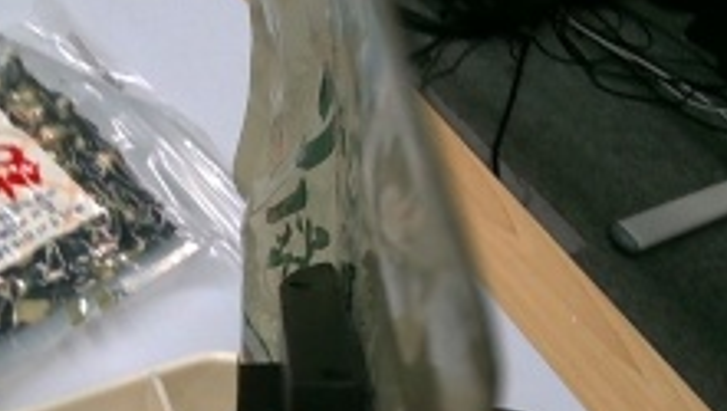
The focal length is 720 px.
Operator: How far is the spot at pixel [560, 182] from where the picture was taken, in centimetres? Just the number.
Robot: 150.9
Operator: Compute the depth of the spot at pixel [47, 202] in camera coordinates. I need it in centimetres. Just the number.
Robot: 28.0
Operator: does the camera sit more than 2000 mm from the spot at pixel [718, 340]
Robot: no
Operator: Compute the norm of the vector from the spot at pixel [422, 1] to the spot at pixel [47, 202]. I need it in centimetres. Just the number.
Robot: 157.0
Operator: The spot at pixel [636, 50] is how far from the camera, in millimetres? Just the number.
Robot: 1906
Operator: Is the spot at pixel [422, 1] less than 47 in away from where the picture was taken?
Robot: no
